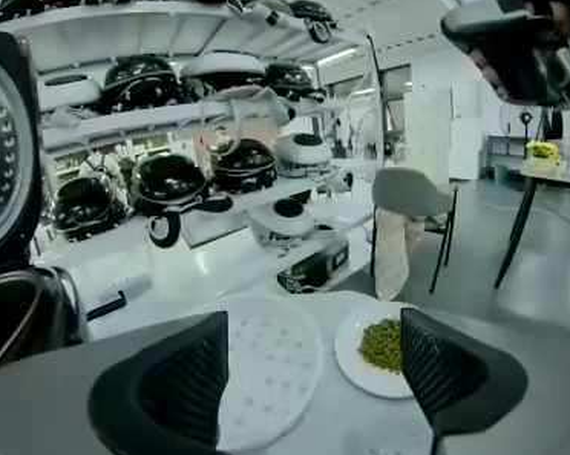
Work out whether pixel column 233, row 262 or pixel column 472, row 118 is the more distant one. pixel column 472, row 118
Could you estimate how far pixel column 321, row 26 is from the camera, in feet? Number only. 3.1
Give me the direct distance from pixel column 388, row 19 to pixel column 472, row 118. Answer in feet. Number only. 7.1
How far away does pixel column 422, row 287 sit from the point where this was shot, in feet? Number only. 4.5
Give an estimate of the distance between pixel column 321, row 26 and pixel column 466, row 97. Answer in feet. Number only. 12.0
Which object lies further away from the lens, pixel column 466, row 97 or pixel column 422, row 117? pixel column 422, row 117
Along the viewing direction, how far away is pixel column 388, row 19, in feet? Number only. 7.9
